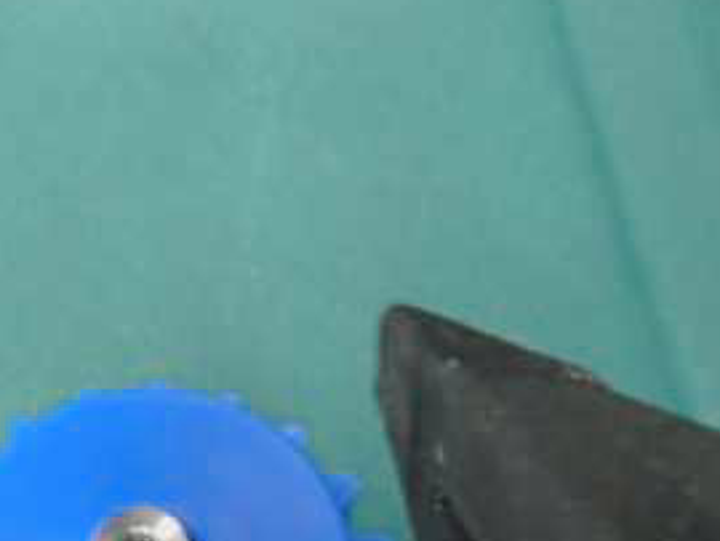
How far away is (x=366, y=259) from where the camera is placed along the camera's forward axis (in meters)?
0.282

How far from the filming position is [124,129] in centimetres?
29.0

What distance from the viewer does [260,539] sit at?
209mm

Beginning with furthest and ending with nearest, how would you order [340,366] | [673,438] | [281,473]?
[340,366] > [281,473] > [673,438]

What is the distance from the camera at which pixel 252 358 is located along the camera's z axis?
271mm

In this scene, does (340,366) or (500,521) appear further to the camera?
(340,366)

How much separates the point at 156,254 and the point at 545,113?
0.072m

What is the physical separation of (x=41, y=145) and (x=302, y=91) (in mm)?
46

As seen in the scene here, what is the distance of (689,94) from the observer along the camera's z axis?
11.99 inches

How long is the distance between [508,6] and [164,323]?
0.288 feet

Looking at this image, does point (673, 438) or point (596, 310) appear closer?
point (673, 438)

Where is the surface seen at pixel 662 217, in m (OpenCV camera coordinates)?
(0.049, -0.009, 0.291)

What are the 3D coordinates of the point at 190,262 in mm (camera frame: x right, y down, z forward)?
(-27, -1, 278)

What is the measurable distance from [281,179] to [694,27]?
0.080 meters

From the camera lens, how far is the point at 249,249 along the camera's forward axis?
0.281 metres

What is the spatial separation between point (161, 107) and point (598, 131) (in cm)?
7.4

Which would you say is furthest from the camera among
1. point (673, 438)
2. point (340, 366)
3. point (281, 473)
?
point (340, 366)

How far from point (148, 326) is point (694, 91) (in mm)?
104

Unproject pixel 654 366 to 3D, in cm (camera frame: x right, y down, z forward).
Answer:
(4.5, 1.5, 27.7)

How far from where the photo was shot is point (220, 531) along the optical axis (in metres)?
0.209

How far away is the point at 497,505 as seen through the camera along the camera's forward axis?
0.130 metres

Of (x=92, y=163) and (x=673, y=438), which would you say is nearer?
(x=673, y=438)

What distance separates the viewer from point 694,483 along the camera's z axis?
0.111 metres
